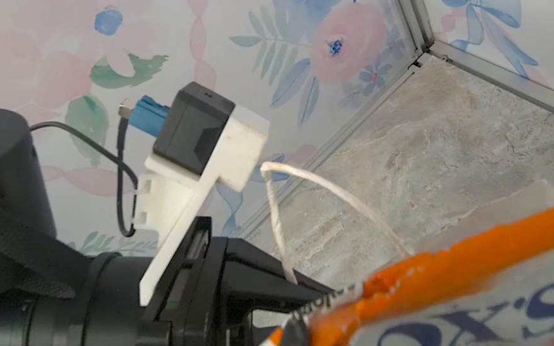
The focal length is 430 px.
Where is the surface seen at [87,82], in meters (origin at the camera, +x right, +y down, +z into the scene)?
(-0.215, -0.101, 0.499)

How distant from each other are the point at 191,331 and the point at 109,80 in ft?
1.297

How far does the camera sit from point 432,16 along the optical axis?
0.642 meters

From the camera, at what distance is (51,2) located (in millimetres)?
439

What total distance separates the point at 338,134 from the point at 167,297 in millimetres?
550

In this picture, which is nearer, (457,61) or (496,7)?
(496,7)

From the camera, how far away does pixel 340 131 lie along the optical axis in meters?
0.725

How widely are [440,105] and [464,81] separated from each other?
0.051 meters

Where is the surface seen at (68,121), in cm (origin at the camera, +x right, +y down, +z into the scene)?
(-23.9, -6.0, 51.3)

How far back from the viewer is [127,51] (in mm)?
502

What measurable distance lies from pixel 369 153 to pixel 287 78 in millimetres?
160

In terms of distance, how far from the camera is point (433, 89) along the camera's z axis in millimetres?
611

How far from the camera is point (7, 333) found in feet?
0.706

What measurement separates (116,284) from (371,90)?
0.580 metres

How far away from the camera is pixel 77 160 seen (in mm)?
545

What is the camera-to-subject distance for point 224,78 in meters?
0.581

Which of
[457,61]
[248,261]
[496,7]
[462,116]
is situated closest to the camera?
[248,261]

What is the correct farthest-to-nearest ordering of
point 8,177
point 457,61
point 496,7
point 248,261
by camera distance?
point 457,61 → point 496,7 → point 248,261 → point 8,177

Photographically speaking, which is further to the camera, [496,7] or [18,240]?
[496,7]

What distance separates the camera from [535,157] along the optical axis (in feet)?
1.576

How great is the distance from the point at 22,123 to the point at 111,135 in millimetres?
362

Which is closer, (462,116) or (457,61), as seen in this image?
(462,116)

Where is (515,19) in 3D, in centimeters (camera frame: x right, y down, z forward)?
(30.1, -18.1, 49.3)
